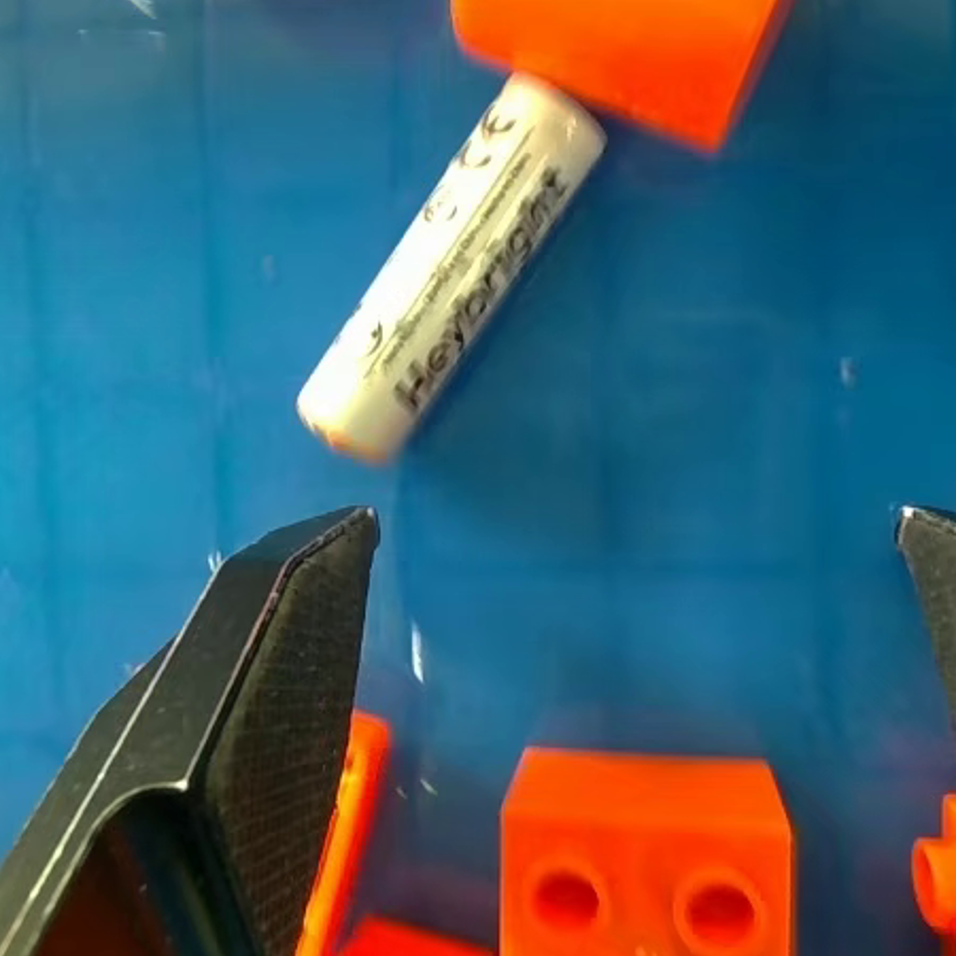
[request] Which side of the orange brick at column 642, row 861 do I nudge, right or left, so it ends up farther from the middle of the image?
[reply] left
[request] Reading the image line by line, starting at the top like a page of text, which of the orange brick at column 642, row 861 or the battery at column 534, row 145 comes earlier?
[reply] the battery
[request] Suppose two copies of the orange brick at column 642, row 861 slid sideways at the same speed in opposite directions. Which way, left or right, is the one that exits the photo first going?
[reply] right
